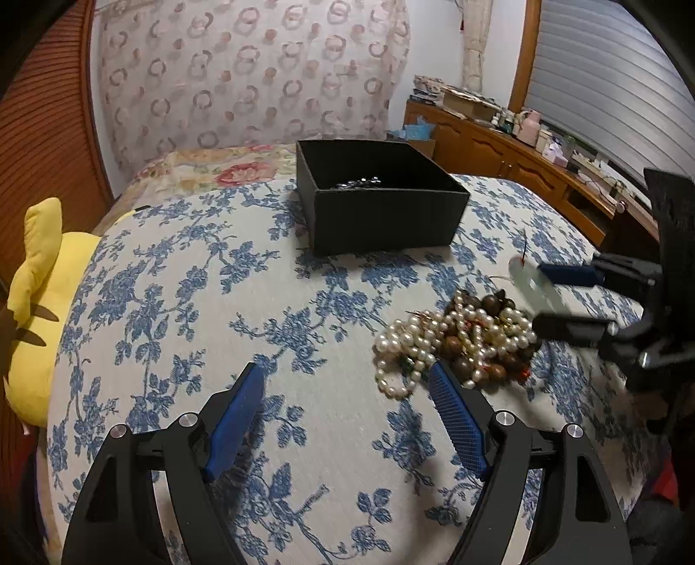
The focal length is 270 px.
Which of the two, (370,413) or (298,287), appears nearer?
(370,413)

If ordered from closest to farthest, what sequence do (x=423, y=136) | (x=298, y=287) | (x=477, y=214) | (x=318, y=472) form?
(x=318, y=472)
(x=298, y=287)
(x=477, y=214)
(x=423, y=136)

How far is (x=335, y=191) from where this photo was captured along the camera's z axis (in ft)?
0.54

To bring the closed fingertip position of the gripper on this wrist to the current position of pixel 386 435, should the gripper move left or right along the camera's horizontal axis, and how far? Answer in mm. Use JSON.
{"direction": "right", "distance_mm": 20}

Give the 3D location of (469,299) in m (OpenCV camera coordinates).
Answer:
(0.079, 0.002, 0.162)

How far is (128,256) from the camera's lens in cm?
18.9

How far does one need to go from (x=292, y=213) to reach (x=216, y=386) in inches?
6.89

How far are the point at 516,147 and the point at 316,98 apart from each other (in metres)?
1.41

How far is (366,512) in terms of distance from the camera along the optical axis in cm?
9.4

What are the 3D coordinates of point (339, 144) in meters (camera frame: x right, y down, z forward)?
(-0.009, -0.160, 0.250)

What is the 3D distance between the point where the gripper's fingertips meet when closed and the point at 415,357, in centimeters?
3.9

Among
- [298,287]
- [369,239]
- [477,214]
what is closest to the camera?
[298,287]

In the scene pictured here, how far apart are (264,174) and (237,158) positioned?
26.7 cm

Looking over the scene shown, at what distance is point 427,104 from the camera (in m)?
1.63

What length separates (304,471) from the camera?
106mm

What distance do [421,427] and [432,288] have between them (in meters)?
0.10

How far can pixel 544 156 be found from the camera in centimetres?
102.7

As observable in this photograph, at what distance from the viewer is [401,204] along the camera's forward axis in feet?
0.60

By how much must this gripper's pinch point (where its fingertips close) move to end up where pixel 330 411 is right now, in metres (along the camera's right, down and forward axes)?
(-0.008, 0.025, -0.002)

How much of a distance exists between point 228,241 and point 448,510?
0.24 m

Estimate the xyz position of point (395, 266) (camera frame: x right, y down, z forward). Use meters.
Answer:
(0.038, -0.023, 0.207)

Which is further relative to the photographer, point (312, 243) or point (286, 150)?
point (286, 150)

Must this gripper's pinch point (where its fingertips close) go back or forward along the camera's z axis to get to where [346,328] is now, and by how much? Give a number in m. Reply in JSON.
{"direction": "forward", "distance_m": 0.033}

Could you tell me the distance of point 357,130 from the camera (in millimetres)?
1863

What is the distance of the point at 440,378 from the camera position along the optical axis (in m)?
0.10

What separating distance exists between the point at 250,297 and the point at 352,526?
5.90 inches

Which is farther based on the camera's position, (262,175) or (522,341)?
(262,175)
